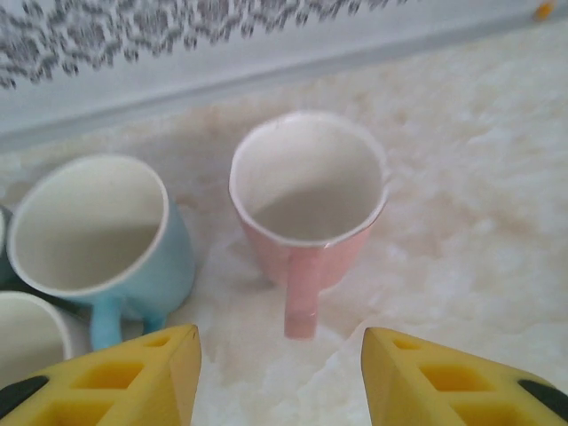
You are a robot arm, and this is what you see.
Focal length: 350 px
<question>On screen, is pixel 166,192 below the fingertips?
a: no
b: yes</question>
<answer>a</answer>
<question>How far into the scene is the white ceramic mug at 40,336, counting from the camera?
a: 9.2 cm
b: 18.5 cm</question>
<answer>b</answer>
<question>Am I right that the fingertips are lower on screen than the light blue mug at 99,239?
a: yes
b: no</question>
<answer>a</answer>
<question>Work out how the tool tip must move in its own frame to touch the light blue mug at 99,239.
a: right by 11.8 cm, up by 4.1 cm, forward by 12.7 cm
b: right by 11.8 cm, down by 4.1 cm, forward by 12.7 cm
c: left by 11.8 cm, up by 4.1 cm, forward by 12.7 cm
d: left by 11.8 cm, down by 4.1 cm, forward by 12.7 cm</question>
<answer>d</answer>
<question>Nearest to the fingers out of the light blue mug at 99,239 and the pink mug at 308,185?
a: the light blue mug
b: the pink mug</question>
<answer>b</answer>
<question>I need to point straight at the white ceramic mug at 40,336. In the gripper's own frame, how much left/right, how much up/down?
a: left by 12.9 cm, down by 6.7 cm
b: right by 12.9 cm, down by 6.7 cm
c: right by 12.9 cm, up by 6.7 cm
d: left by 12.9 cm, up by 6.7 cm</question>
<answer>a</answer>
